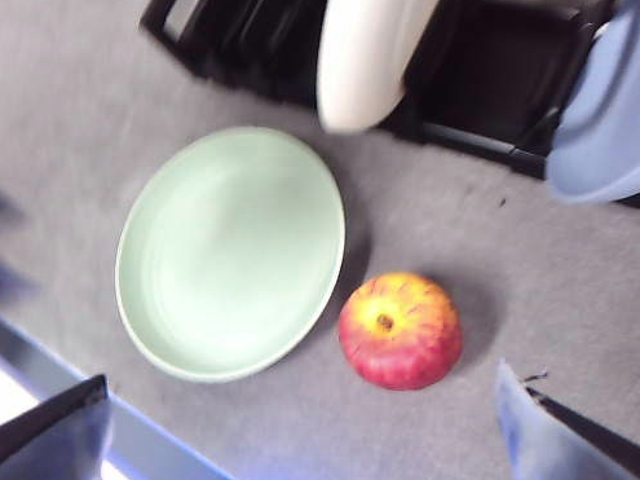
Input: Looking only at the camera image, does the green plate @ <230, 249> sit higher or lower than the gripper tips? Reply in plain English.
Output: The green plate @ <230, 249> is higher in the camera image.
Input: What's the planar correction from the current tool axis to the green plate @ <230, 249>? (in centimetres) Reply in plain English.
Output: The in-plane displacement from the gripper axis to the green plate @ <230, 249> amounts to 6.1 cm to the left and 7.2 cm down.
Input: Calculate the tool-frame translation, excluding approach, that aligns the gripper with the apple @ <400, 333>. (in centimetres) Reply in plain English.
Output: The sideways and vertical offset from the gripper's axis to the apple @ <400, 333> is 5.3 cm to the right and 7.8 cm down.
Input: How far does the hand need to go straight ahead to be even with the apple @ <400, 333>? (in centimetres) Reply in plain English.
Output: Only counting the approach direction, the apple @ <400, 333> is forward of the fingertip plane by 18.5 cm.
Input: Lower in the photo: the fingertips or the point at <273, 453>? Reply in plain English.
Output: In the photo, the point at <273, 453> appears lower than the fingertips.
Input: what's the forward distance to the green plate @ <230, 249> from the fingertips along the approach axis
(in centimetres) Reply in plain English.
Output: The gripper's remaining advance to be level with the green plate @ <230, 249> is 32.3 cm.
